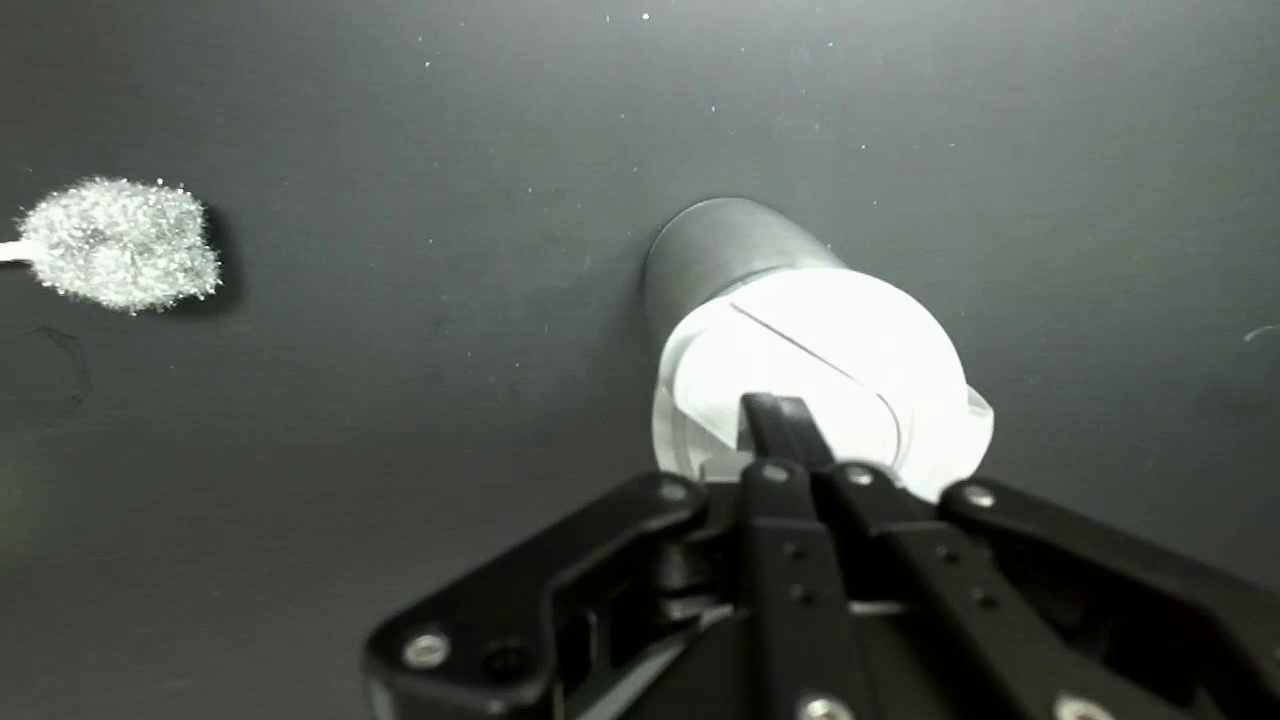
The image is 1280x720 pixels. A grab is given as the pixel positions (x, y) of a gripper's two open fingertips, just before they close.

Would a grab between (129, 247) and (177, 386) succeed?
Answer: No

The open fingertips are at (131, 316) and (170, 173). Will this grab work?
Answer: Yes

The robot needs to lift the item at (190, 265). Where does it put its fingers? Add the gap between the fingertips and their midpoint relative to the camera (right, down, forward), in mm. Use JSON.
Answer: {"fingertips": [[102, 160], [143, 317]], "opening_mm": 85, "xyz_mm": [-283, -66, 399]}

